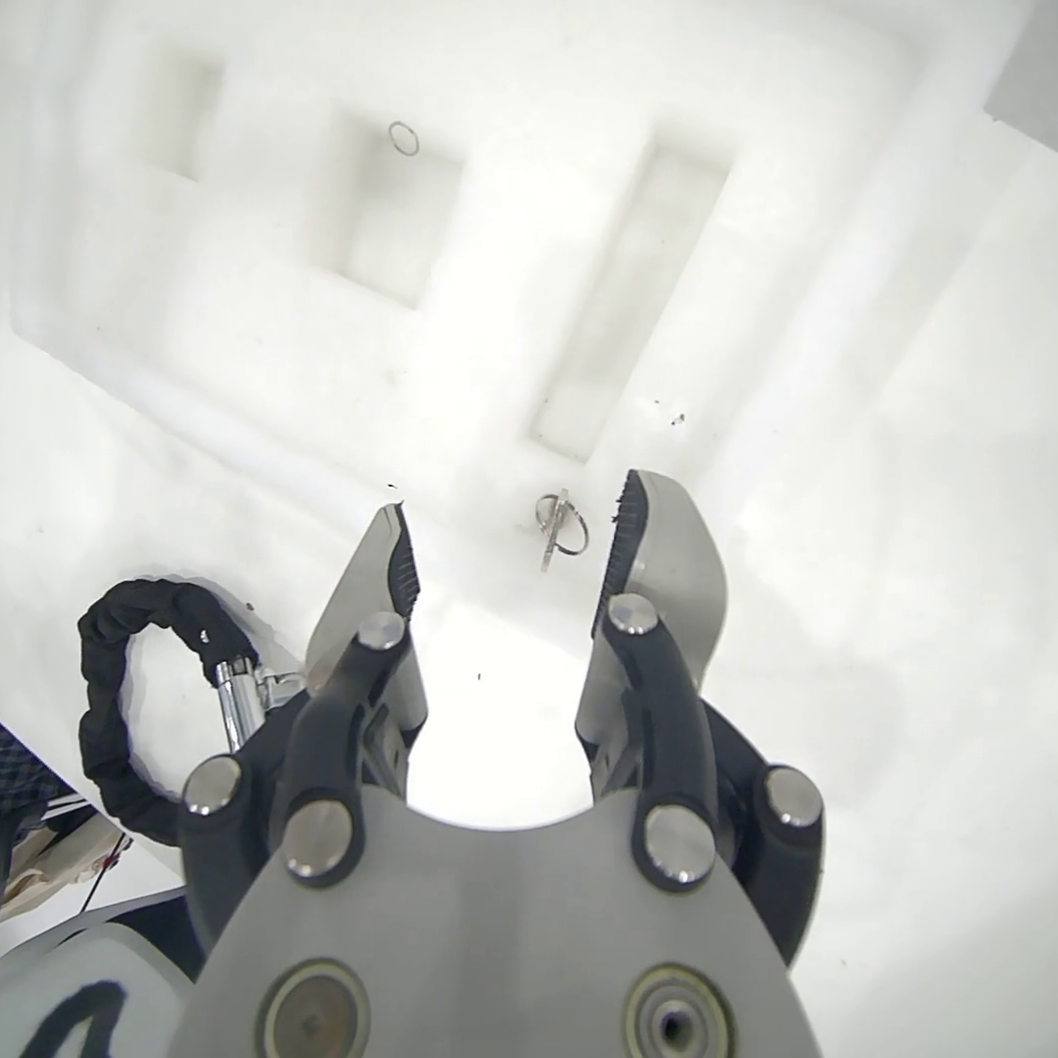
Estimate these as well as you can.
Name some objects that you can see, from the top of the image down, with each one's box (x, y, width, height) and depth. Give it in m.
1. white foam tray: [13, 0, 1008, 649]; 0.140 m
2. silver key ring: [388, 120, 32, 37]; 0.136 m
3. silver key ring: [535, 490, 55, 81]; 0.154 m

